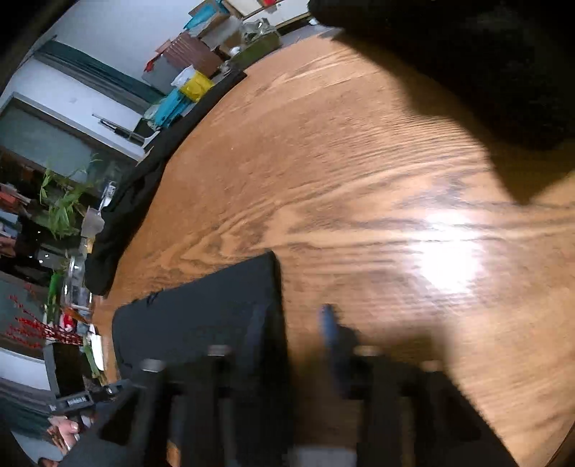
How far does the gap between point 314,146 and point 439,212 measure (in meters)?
0.119

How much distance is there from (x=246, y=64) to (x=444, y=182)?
86.18 inches

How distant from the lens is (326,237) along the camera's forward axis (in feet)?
0.490

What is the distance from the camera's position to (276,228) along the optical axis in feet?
0.576

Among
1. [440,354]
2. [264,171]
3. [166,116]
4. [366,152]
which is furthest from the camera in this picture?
[166,116]

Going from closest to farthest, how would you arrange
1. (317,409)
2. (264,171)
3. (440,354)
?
1. (440,354)
2. (317,409)
3. (264,171)

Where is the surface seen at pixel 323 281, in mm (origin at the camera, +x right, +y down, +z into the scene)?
(23, 21, 142)

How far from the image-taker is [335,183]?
0.158m

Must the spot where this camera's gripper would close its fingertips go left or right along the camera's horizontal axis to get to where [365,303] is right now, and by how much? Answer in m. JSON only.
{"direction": "right", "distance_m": 0.045}

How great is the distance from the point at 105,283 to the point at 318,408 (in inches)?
20.66

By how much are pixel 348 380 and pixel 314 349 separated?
6.4 centimetres

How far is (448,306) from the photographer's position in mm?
96

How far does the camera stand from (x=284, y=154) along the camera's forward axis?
0.197 m

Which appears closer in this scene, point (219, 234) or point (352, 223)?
point (352, 223)

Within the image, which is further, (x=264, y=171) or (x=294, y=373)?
(x=264, y=171)

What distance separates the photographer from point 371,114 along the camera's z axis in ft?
0.518

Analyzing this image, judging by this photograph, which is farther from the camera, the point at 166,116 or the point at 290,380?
the point at 166,116

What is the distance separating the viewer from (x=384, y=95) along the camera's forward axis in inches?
6.13

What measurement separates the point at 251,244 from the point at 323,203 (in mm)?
69

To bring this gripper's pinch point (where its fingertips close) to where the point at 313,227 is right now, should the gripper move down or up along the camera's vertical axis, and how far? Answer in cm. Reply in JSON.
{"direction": "up", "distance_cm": 5.2}

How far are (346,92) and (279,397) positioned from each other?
0.273m

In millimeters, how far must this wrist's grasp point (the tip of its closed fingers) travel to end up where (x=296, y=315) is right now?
18

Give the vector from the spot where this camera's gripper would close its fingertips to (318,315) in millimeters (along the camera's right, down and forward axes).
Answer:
(18, 6, 8)

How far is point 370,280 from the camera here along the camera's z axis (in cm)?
12.6

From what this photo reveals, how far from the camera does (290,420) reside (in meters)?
0.115

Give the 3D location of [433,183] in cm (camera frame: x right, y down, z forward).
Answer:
(9.5, -4.3, 11.8)

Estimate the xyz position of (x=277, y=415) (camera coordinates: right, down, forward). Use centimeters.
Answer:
(-0.7, 10.7, 11.3)
